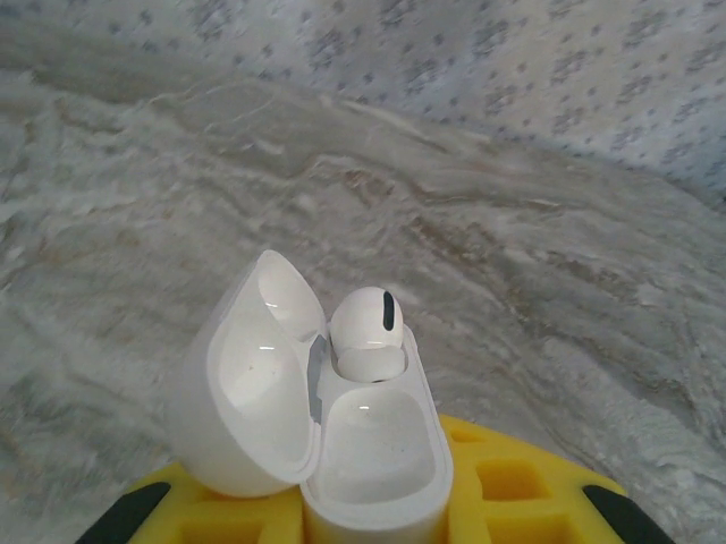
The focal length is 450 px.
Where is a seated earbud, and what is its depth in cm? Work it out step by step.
Position in the image: (366, 323)
Endpoints: (331, 337), (402, 333)
Span in the image = sqrt((402 - 331)^2 + (337 - 333)^2) = 71 px
True span: about 1.3 cm
Depth = focal length * true span / span in the image = 450 * 1.3 / 71 = 8.2 cm
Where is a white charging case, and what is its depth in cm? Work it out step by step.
Position in the image: (266, 419)
Endpoints: (193, 341), (449, 489)
Span in the image = sqrt((449 - 193)^2 + (489 - 341)^2) = 296 px
True span: about 4.0 cm
Depth = focal length * true span / span in the image = 450 * 4.0 / 296 = 6.1 cm
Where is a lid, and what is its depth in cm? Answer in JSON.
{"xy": [243, 402], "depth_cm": 5.7}
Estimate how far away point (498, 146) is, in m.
0.553
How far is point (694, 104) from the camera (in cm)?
61.5
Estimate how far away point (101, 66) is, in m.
0.377
